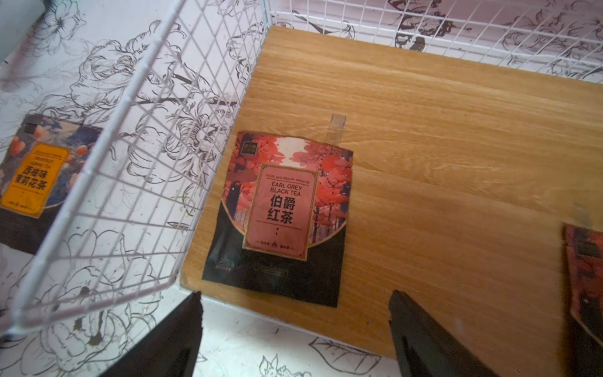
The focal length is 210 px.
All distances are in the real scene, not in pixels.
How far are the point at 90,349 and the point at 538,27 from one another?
1.298ft

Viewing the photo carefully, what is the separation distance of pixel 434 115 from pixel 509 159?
0.051 m

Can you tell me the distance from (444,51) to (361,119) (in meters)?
0.091

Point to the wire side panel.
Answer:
(97, 157)

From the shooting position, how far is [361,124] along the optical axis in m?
0.147

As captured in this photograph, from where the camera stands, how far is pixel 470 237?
0.125 m

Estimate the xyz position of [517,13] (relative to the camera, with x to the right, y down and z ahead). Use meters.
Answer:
(0.185, -0.140, 0.184)

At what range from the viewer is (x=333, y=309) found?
12.0cm

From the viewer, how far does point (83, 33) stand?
0.187m

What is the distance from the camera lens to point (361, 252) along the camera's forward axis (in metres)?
0.125

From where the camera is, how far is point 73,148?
6.21 inches

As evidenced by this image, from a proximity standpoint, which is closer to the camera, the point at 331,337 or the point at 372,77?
the point at 331,337

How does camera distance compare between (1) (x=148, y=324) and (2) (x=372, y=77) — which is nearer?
(1) (x=148, y=324)

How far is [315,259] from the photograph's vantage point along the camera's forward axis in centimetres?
12.3

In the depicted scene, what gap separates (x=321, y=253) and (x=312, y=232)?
1.2 cm

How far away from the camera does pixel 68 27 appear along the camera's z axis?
18.9 centimetres

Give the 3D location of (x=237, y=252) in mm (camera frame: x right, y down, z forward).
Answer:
(-38, 35, 124)
